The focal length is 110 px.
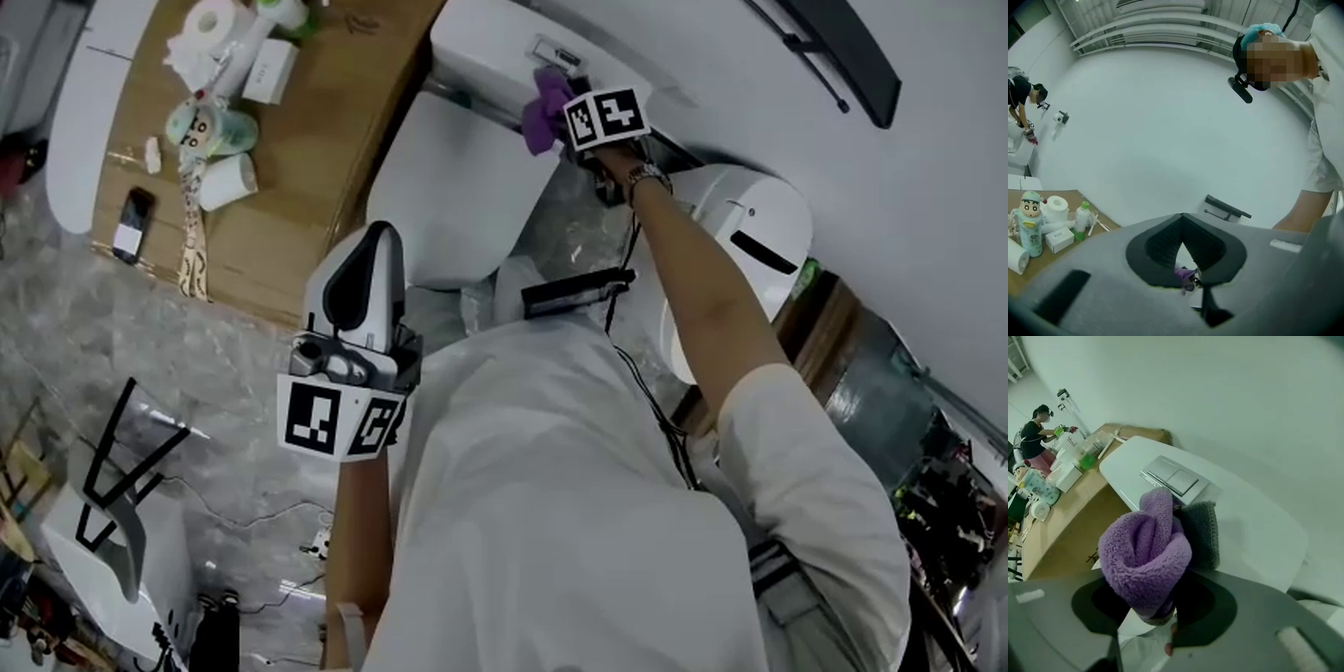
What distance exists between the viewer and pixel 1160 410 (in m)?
0.293

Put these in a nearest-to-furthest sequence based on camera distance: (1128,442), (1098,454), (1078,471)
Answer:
(1128,442)
(1078,471)
(1098,454)

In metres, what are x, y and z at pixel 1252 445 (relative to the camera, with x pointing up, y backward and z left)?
(0.123, -0.211, -0.168)

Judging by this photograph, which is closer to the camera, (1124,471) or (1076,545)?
(1124,471)

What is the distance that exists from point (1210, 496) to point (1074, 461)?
52.7 centimetres

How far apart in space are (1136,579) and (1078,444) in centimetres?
48.0

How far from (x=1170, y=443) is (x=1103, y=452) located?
0.917 ft

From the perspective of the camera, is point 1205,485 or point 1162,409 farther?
point 1162,409

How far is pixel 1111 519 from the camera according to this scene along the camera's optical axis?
373mm

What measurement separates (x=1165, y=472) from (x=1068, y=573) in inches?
24.97

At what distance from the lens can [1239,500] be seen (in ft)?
0.425

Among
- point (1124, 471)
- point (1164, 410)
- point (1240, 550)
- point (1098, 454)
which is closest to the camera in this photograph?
point (1240, 550)

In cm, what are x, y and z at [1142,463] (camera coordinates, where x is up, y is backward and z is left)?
(7.1, -18.4, 5.7)

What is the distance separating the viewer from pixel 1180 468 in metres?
0.140

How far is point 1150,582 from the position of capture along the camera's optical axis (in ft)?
0.168

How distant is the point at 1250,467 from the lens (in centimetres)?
25.7

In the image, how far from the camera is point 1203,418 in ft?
0.781

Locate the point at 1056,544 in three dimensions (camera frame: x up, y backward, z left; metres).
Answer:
(-0.132, -0.229, 0.380)

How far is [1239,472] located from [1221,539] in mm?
250

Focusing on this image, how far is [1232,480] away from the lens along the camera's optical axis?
141 mm

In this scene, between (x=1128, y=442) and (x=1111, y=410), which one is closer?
(x=1128, y=442)

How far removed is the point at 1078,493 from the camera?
0.307 metres

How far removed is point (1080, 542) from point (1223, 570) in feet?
1.491
